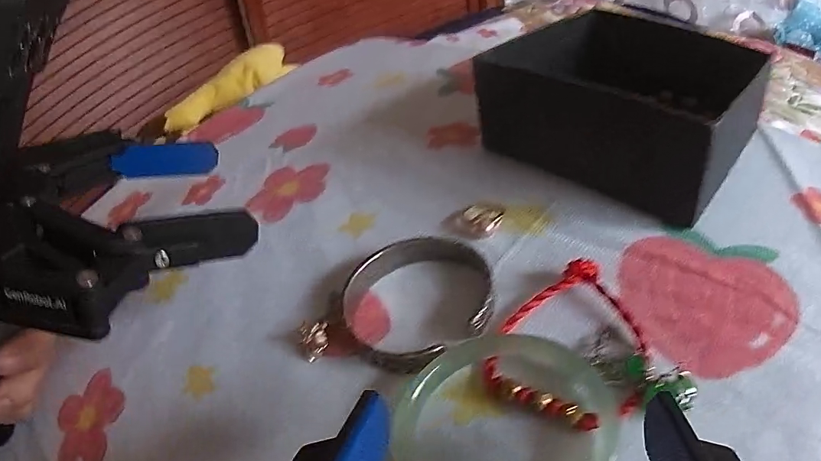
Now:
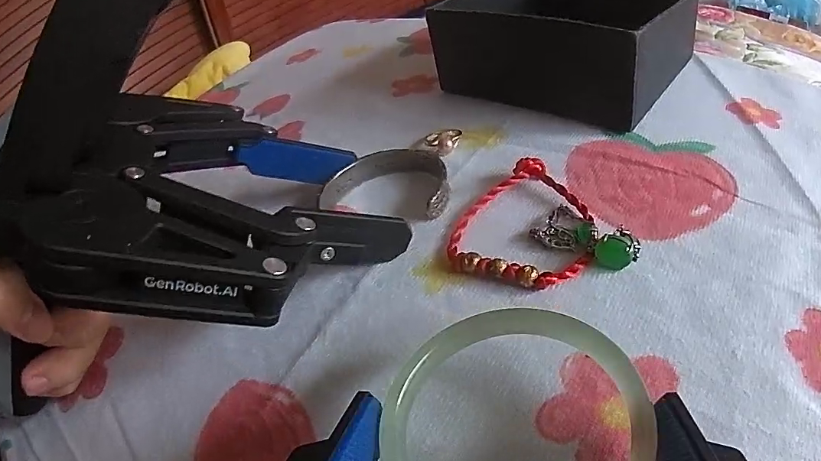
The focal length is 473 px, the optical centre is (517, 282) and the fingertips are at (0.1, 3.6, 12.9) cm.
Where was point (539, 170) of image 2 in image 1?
[590, 276]
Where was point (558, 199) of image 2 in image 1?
[609, 314]
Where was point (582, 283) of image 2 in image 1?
[628, 428]
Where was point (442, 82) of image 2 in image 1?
[484, 137]
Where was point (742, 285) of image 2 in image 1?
[793, 438]
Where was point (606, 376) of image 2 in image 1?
out of view
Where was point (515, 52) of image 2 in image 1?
[571, 123]
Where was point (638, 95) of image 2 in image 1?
[704, 190]
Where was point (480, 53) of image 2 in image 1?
[531, 116]
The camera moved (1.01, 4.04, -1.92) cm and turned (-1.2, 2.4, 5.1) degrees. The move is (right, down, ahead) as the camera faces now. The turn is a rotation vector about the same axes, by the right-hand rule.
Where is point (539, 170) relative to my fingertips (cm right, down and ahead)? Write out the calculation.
In image 1: (590, 276)
Lens distortion: small
Without the rotation = (590, 276) rotated by (1.2, -2.4, -5.1) degrees = (569, 261)
Shift in y = 261 - 170 = 91 px
Pixels from centre = 261 - 282 = -21 px
Depth = (focal length * move down - pixels from centre * move ahead) / shift = (473 * 4.04 - (-21) * (-1.92)) / 91 = (1910.92 - 40.32) / 91 = 1870.6 / 91 = 20.6 cm
Right of the camera = (x - centre x) * depth / focal length = (539 - 517) * 20.6 / 473 = 1.0 cm
Down from the camera = (y - centre y) * depth / focal length = (170 - 282) * 20.6 / 473 = -4.9 cm
Offset = (right, down, depth) - fingertips = (1.0, -4.9, 20.6) - (0.1, 3.6, 12.9) = (0.9, -8.5, 7.7) cm
Between the fingers? no
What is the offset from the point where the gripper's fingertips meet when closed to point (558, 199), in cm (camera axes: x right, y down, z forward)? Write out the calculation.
In image 1: (609, 314)
Lens distortion: small
Without the rotation = (609, 314) rotated by (1.2, -2.4, -5.1) degrees = (591, 297)
Shift in y = 297 - 199 = 98 px
Pixels from centre = 297 - 282 = 15 px
Depth = (focal length * move down - pixels from centre * move ahead) / shift = (473 * 4.04 - 15 * (-1.92)) / 98 = (1910.92 - (-28.8)) / 98 = 1939.72 / 98 = 19.8 cm
Right of the camera = (x - centre x) * depth / focal length = (558 - 517) * 19.8 / 473 = 1.7 cm
Down from the camera = (y - centre y) * depth / focal length = (199 - 282) * 19.8 / 473 = -3.5 cm
Offset = (right, down, depth) - fingertips = (1.7, -3.5, 19.8) - (0.1, 3.6, 12.9) = (1.6, -7.1, 6.9) cm
Between the fingers? no
